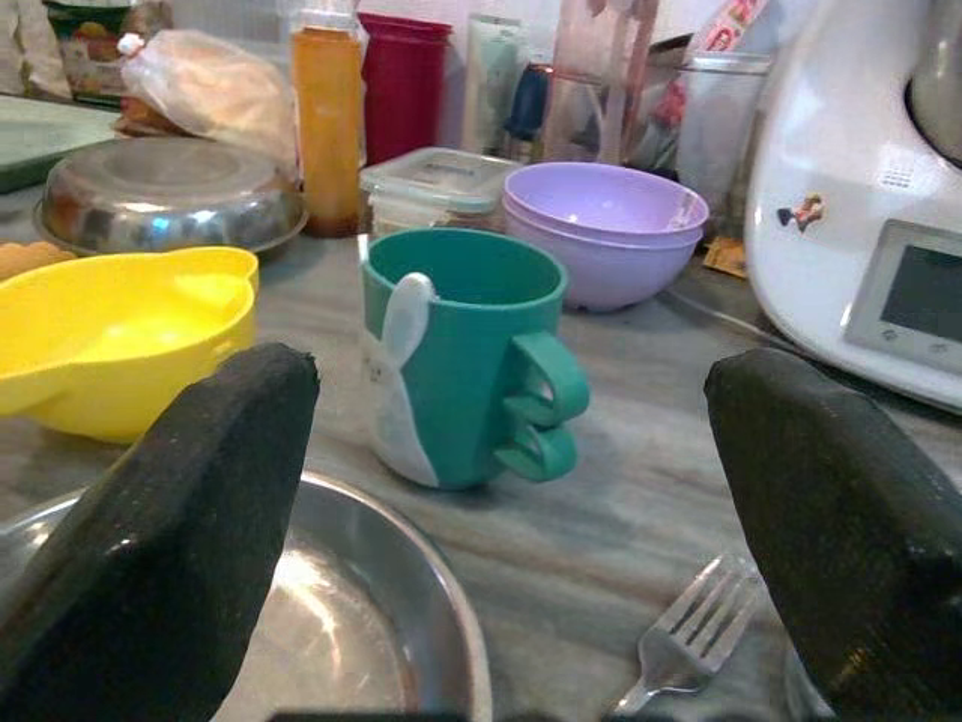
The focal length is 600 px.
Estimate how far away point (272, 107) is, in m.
0.497
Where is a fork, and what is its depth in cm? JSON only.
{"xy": [690, 621], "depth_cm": 21.5}
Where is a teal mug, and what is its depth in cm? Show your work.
Position in the image: (459, 354)
Edges: (367, 364), (568, 349)
Size in pixels = sqrt((568 - 367)^2 + (364 - 349)^2) = 202 px
True size: about 7.6 cm
Depth = focal length * true size / size in pixels = 600 * 7.6 / 202 = 22.6 cm
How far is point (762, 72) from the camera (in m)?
0.532
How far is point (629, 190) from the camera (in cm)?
46.8
